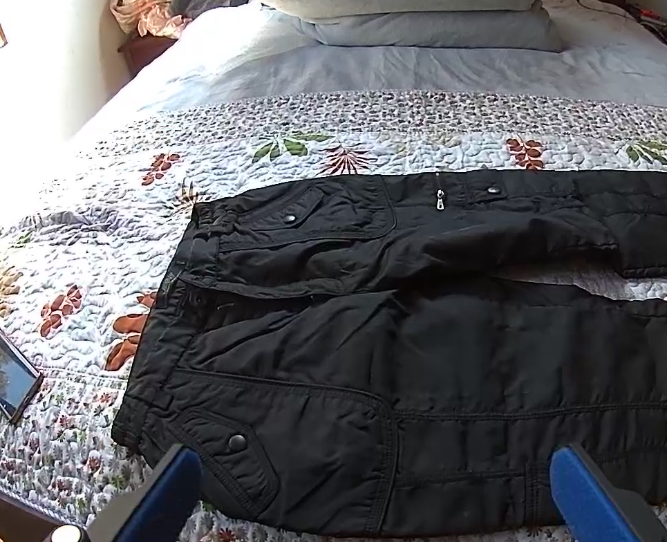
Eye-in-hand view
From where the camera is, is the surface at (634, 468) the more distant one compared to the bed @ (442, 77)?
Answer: No
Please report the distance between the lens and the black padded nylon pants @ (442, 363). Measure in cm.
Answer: 35.9cm
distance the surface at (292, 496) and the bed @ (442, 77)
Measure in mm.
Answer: 861mm
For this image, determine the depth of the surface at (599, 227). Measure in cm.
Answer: 41.3cm
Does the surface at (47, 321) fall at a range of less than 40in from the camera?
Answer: Yes
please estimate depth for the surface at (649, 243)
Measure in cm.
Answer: 41.5cm
